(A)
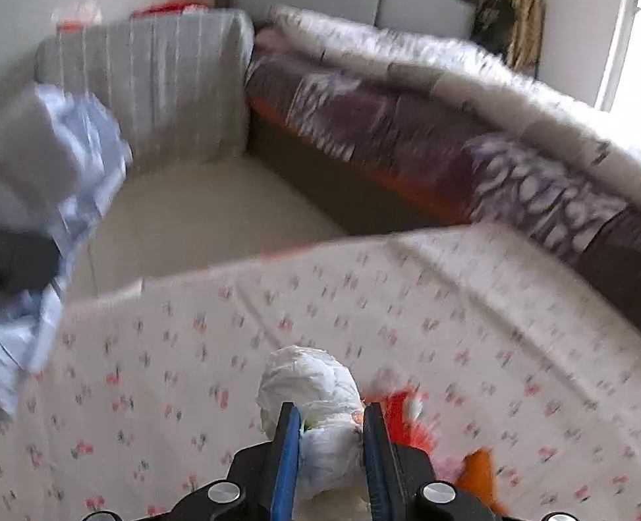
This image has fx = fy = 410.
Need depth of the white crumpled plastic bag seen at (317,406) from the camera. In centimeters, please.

approximately 11.8 cm

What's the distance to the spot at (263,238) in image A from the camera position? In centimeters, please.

approximately 95.8 cm

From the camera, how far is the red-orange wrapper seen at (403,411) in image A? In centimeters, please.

approximately 22.7 cm

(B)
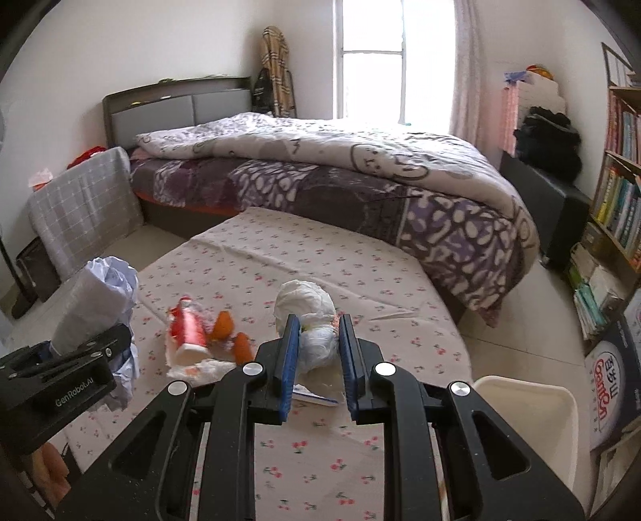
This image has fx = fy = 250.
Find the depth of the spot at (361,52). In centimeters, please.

approximately 182.4 cm

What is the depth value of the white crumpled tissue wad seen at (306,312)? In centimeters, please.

approximately 12.5 cm

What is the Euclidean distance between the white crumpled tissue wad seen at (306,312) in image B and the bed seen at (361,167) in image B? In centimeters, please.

approximately 53.8 cm

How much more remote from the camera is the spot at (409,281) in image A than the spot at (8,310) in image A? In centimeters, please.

approximately 30.4 cm

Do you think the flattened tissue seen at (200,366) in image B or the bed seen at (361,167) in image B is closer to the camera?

the flattened tissue

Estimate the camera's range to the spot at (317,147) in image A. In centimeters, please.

approximately 96.6 cm

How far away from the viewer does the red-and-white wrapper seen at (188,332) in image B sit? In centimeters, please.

approximately 27.1 cm

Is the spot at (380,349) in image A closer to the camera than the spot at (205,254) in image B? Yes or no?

yes

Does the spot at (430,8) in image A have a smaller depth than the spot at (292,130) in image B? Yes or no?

no

